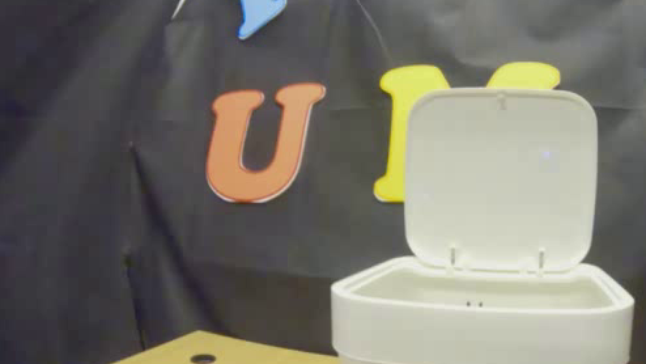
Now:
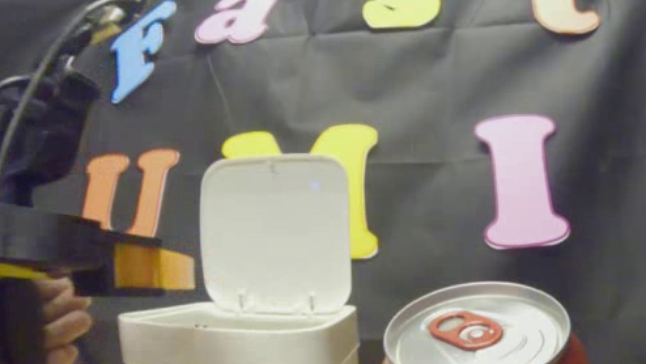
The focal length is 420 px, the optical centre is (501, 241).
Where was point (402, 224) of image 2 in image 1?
hidden
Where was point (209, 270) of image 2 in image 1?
[414, 218]
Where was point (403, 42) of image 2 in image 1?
out of view
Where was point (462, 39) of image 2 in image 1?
out of view
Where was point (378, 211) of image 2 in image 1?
hidden
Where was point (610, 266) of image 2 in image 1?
out of view
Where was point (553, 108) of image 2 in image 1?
out of view
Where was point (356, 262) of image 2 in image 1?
hidden
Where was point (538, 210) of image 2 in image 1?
out of view
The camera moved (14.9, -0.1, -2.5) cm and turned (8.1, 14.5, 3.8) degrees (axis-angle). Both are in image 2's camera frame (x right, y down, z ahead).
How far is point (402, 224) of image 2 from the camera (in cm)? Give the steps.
Same point in image 1: hidden, so can't triangulate
Estimated depth ≈ 76.7 cm
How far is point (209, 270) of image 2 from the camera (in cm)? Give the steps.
Same point in image 1: (414, 218)
Lens distortion: too large to triangulate
Estimated depth ≈ 39.6 cm
